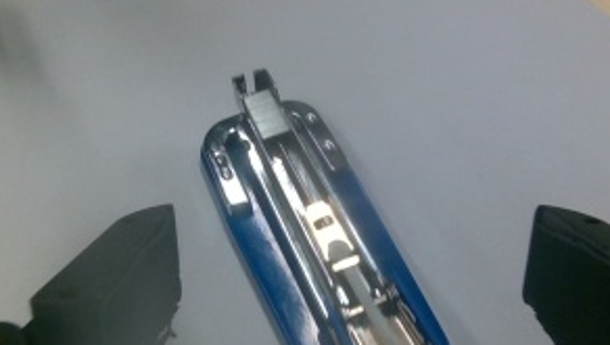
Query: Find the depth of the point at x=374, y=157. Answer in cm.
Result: 20.9 cm
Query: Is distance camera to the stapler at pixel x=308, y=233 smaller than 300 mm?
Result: Yes
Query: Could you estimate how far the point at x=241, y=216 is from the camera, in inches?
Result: 6.9 in
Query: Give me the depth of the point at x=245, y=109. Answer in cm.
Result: 18.4 cm
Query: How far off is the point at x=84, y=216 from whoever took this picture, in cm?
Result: 19.3 cm
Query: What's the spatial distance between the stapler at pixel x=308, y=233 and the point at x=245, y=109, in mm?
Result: 61 mm
